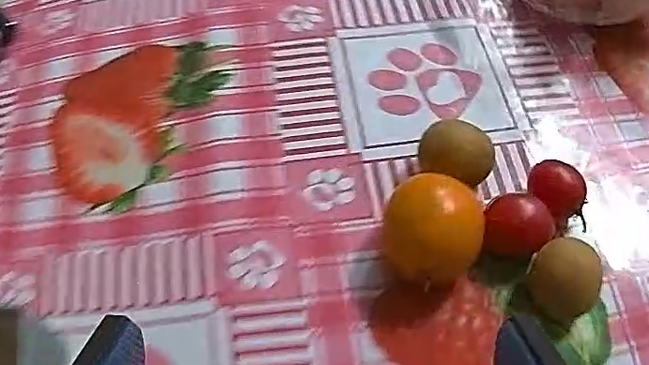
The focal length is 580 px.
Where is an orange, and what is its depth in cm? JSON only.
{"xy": [433, 218], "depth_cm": 17.6}
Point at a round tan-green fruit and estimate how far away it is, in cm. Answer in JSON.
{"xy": [459, 150], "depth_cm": 20.0}
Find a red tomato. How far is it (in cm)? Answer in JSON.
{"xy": [517, 222], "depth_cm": 18.6}
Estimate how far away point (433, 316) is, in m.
0.188
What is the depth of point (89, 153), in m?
0.230
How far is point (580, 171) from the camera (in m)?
0.216
